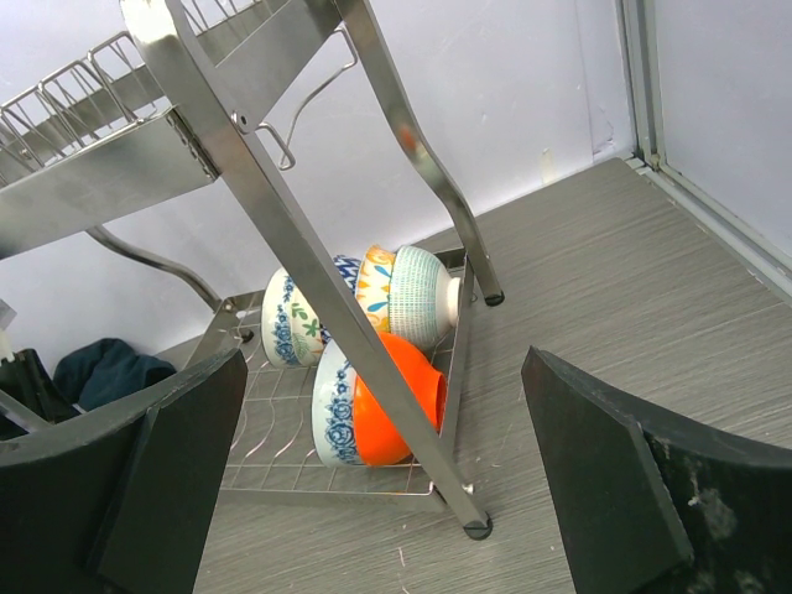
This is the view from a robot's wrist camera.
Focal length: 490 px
The side offset from the fingertips to the orange bowl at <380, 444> works out to 0.005 m to the left.
By my estimate, the orange bowl is 0.368 m from the camera.
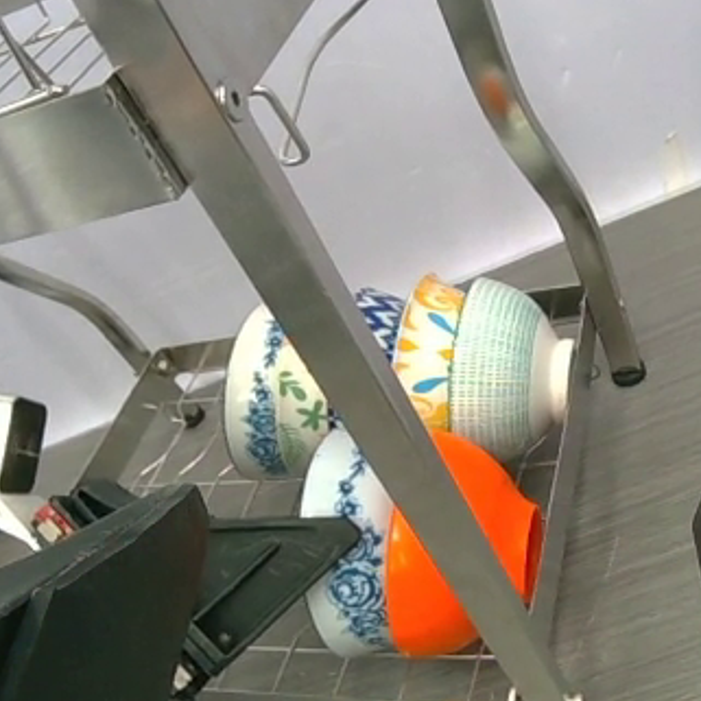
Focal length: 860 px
The side offset from the fingertips to the orange bowl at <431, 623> works out to 0.011 m to the left.
By my estimate, the orange bowl is 0.385 m from the camera.
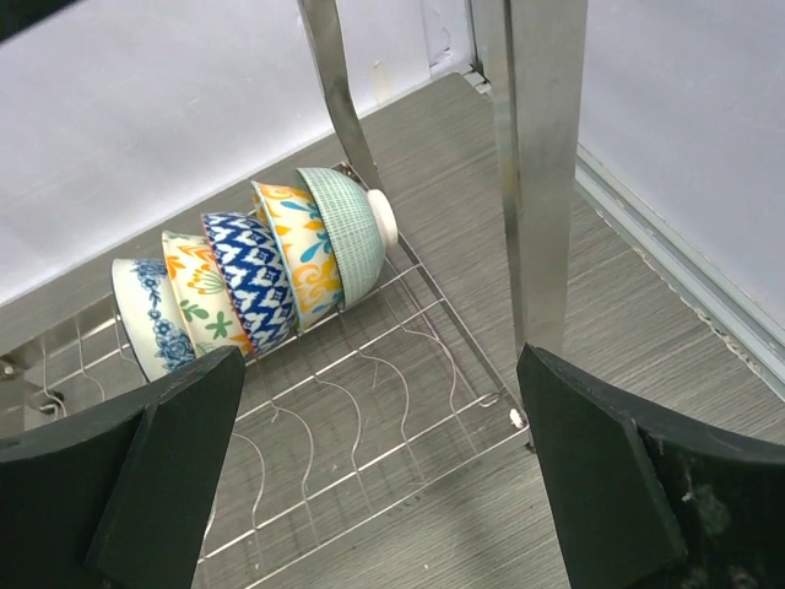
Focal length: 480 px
The side offset from the fingertips to the cream floral bowl at <214, 325> works out to 0.113 m to the left.
By my estimate, the cream floral bowl at <214, 325> is 0.322 m from the camera.
